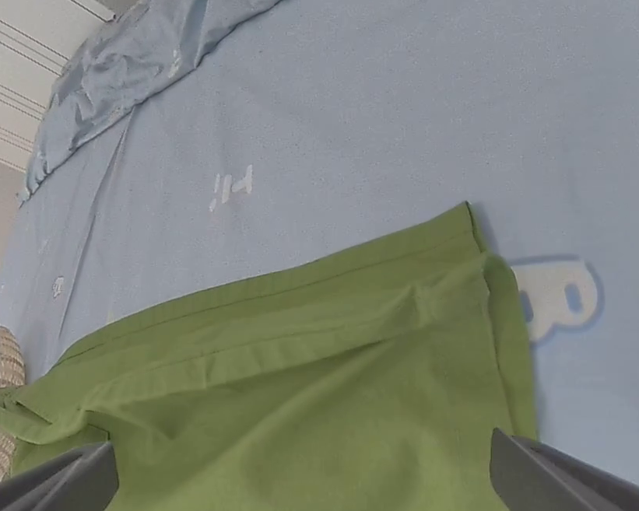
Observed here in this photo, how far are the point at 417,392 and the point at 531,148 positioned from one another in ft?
0.386

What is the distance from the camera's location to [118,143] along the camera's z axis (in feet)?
1.831

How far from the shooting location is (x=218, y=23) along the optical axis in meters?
0.411

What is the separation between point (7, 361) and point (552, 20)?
694mm

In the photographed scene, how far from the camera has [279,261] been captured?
0.247 m

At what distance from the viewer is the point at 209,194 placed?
1.070 feet

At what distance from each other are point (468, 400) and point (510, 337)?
2.9 centimetres

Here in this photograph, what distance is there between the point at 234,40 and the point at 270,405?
0.387 m

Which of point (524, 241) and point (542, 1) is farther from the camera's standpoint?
point (542, 1)

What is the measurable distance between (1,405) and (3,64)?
1.503 m

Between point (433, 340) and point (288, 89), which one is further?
point (288, 89)

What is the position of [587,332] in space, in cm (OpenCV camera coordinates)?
(9.9, 2.8, 13.3)

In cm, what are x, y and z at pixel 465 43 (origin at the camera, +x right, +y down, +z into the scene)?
(8.5, -12.1, 20.9)

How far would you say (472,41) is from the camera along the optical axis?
20.6cm

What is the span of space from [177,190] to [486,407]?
32.5 cm

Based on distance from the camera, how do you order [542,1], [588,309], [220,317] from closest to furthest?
[588,309] < [542,1] < [220,317]

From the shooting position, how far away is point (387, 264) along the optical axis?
0.641 ft

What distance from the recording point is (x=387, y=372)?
6.72 inches

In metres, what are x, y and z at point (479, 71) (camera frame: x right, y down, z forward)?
(0.086, -0.097, 0.198)

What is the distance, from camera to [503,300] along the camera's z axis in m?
0.154

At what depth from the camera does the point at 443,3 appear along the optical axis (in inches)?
9.05

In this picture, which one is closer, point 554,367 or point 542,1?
point 554,367

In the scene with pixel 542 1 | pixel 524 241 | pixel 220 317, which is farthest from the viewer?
pixel 220 317
